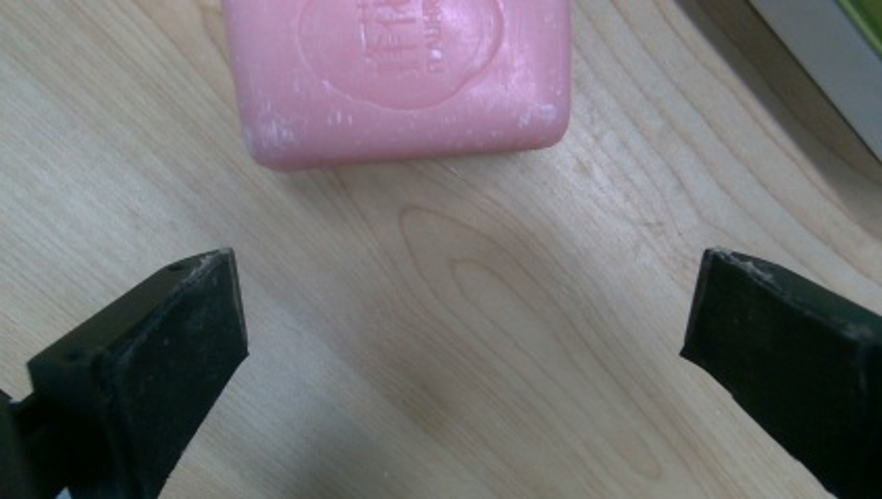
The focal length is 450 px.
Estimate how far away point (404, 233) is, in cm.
13.5
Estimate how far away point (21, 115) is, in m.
0.125
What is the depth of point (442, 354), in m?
0.142
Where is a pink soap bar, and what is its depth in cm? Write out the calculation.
Pixel: (381, 80)
Edge pixels: (236, 85), (568, 85)
Size in pixels = 568 - 236 = 332 px
Actual size ≈ 7.3 cm
Depth = focal length · actual size / size in pixels = 450 · 7.3 / 332 = 9.9 cm
